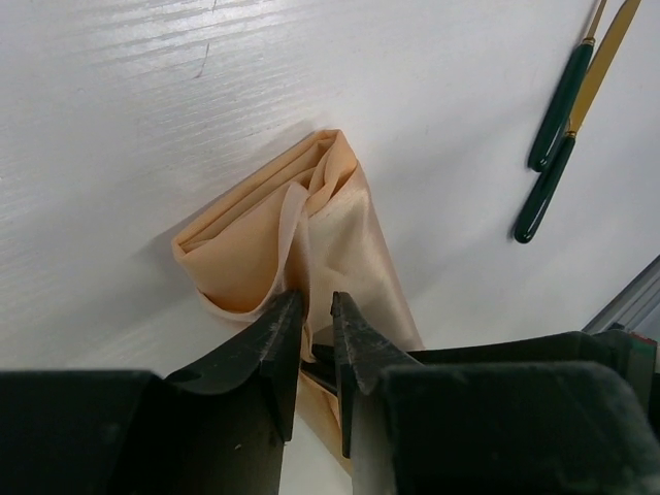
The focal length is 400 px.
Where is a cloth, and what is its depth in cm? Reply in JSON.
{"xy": [296, 227], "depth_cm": 14.1}
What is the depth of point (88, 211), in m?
0.13
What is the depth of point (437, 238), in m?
0.24
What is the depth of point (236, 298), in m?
0.15
